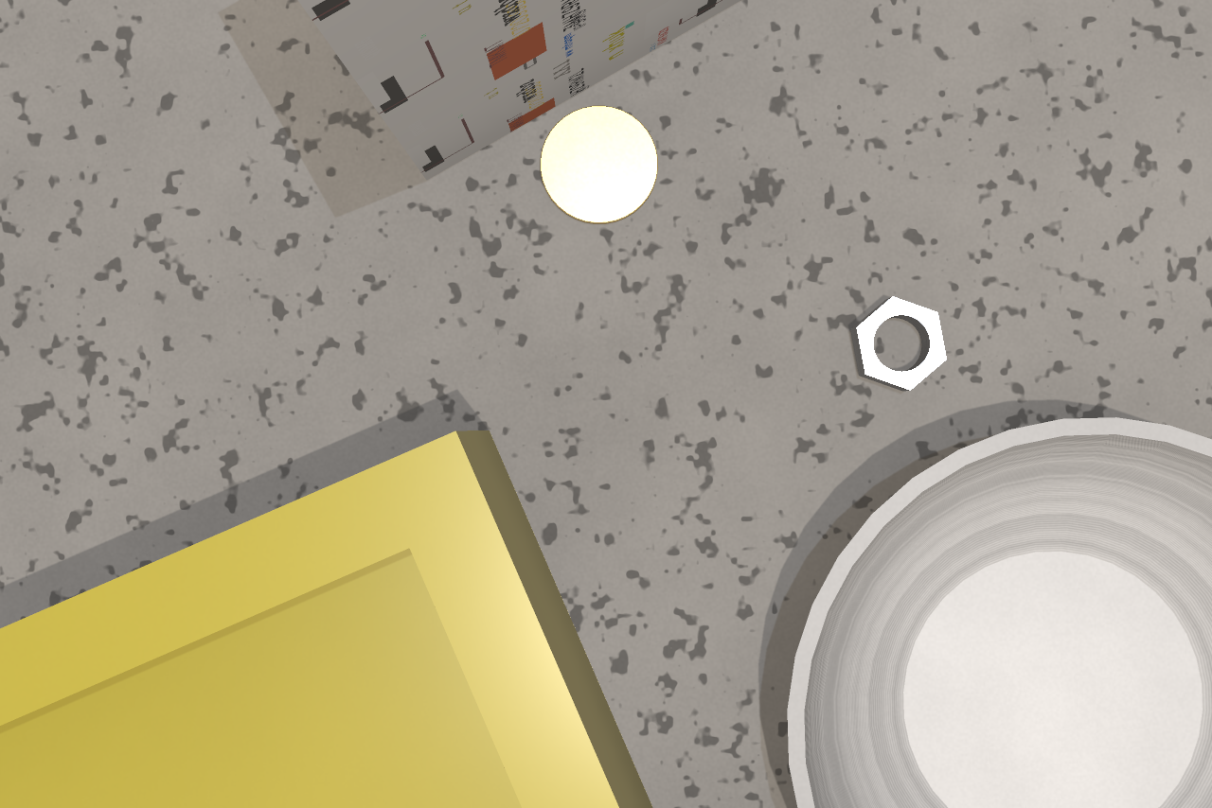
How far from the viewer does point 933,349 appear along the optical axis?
326mm

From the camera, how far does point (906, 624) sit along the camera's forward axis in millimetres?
328

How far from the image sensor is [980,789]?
0.33 metres

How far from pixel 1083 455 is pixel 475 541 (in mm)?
120

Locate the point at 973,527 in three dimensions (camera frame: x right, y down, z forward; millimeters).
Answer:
(70, 24, 324)

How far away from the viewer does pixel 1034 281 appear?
33.5 cm

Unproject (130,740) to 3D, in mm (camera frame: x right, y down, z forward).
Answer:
(-93, 66, 330)

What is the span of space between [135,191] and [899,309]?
5.98 inches

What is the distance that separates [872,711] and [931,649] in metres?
0.02

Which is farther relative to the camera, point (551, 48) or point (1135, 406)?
point (1135, 406)

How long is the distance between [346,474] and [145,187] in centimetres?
6.9

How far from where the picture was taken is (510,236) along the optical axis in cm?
33.5

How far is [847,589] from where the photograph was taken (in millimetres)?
309

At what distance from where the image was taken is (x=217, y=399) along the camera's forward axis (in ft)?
1.10

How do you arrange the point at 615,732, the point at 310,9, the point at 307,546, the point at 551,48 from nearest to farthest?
the point at 310,9 < the point at 307,546 < the point at 551,48 < the point at 615,732

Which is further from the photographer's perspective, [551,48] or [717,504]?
[717,504]

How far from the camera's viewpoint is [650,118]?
335 millimetres
